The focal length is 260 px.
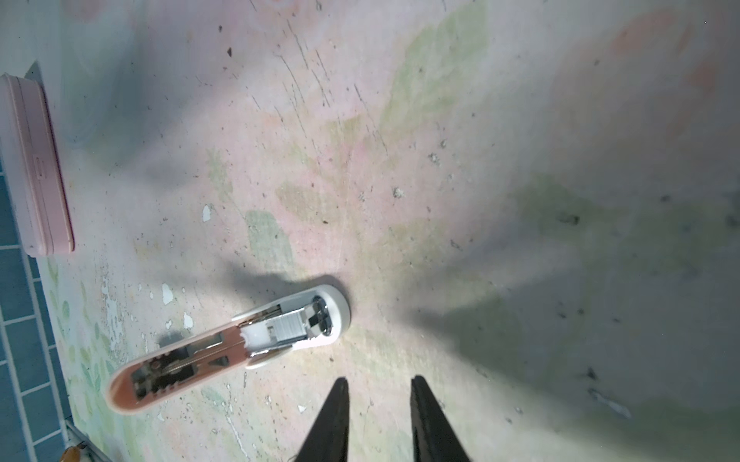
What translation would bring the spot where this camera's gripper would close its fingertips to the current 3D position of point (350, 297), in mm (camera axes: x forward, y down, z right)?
(35, -24, -11)

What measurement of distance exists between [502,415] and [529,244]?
63 millimetres

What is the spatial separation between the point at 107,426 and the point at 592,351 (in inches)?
23.12

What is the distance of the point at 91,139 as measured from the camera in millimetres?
265

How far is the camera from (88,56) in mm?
244

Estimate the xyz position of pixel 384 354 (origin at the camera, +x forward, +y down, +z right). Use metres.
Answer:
(0.125, 0.050, 0.004)

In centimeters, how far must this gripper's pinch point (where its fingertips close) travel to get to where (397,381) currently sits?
3.3

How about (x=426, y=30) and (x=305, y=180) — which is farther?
(x=305, y=180)

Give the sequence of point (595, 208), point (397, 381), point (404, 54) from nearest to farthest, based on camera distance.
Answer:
point (595, 208)
point (404, 54)
point (397, 381)

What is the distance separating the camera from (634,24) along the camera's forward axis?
0.071 m

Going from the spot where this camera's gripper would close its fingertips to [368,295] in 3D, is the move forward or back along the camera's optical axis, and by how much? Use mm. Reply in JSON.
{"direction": "forward", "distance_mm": 30}

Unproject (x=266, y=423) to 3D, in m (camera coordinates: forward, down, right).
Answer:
(0.179, 0.117, -0.076)

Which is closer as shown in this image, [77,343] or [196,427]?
[196,427]

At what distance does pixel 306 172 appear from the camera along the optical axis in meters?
0.134

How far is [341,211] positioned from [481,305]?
0.073 meters

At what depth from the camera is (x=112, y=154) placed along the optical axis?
0.807 ft

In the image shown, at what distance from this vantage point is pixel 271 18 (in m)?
0.132

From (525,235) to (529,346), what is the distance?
3.8 centimetres

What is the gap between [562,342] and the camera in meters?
0.089

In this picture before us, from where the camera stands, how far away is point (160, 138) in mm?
200

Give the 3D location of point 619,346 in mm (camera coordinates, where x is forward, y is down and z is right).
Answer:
(81, 31, 76)

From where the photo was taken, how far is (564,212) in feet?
0.275

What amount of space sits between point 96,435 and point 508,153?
0.675 metres

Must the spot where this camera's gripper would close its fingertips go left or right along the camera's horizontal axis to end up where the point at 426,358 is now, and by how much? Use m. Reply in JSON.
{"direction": "right", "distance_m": 0.023}

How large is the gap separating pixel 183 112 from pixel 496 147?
0.205 metres

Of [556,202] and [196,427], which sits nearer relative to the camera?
[556,202]

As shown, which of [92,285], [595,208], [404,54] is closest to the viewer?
[595,208]
